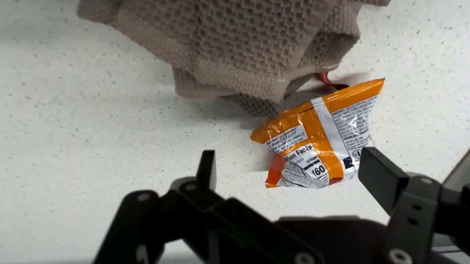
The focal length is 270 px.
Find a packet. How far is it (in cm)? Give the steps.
Pixel: (320, 143)
Edges: (314, 98), (340, 181)
Size in the image = sqrt((340 - 314)^2 + (181 - 98)^2) = 87 px
Real size ≈ 7.8 cm
Distance = focal length * real size / size in the image = 270 * 7.8 / 87 = 24.2 cm
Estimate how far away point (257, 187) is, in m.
0.333
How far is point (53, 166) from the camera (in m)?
0.280
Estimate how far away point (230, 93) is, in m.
0.182
